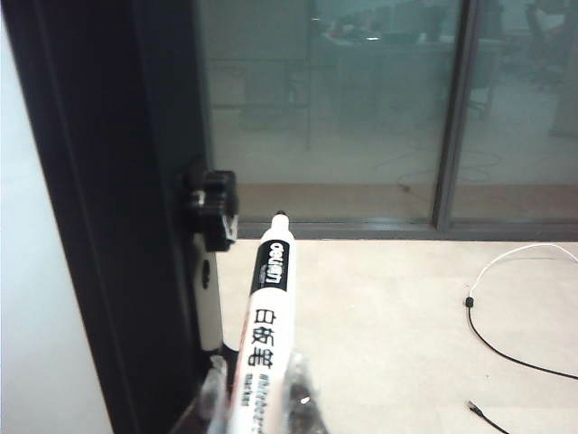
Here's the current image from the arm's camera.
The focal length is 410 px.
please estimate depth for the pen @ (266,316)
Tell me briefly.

About 11.6 centimeters.

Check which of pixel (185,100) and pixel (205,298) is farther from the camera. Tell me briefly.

That's pixel (205,298).

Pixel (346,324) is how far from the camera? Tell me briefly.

Roughly 140.1 centimeters.

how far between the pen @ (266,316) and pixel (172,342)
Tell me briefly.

roughly 2.6 centimeters

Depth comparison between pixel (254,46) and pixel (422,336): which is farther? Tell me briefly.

Pixel (254,46) is deeper.

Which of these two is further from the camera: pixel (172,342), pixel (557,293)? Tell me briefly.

I'd go with pixel (557,293).

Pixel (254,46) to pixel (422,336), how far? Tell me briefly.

Close to 120.9 centimeters.

